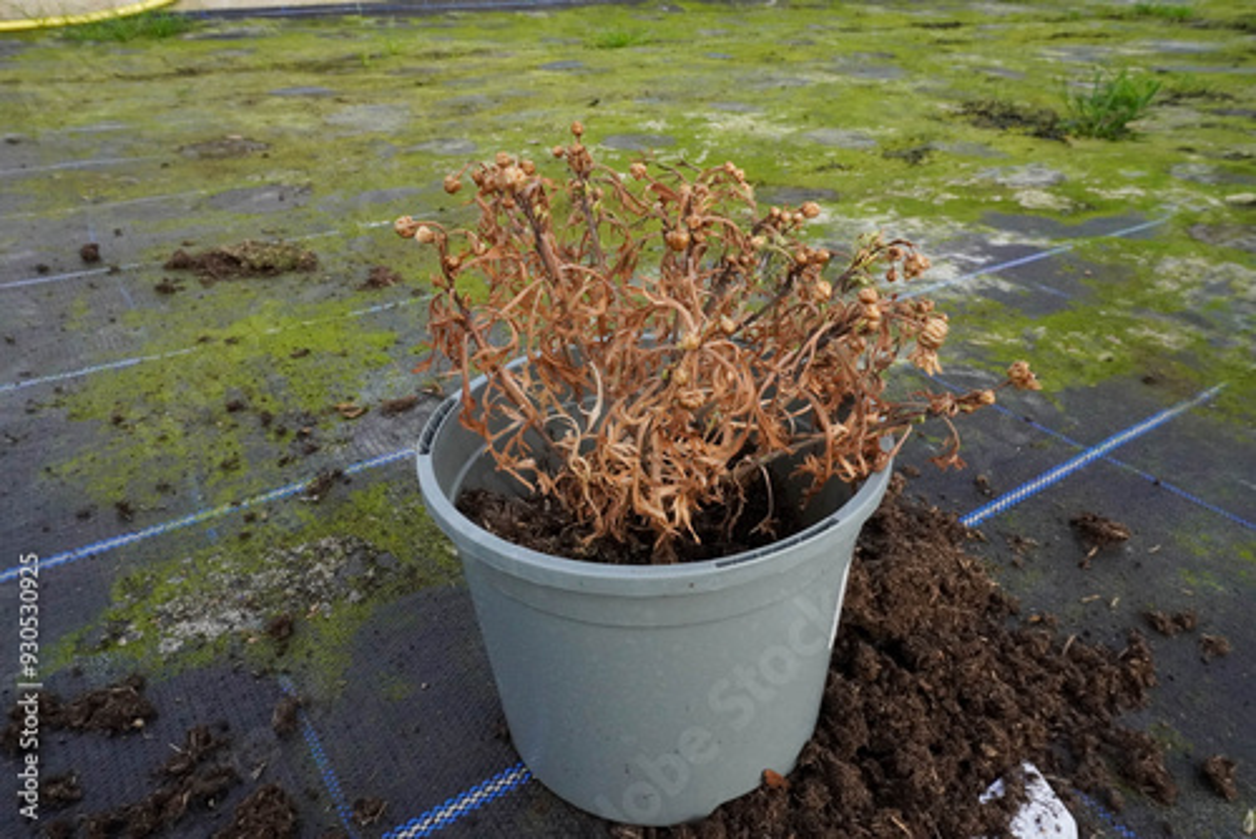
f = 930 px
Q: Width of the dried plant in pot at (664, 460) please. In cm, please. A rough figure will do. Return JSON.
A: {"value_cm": 31}
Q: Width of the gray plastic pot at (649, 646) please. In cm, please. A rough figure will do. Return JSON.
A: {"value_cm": 22}
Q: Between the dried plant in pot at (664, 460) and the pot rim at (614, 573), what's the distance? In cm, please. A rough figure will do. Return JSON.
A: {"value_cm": 8}
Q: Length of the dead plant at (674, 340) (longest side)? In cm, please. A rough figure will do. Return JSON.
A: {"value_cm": 30}
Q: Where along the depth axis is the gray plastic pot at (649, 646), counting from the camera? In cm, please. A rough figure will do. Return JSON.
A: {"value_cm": 43}
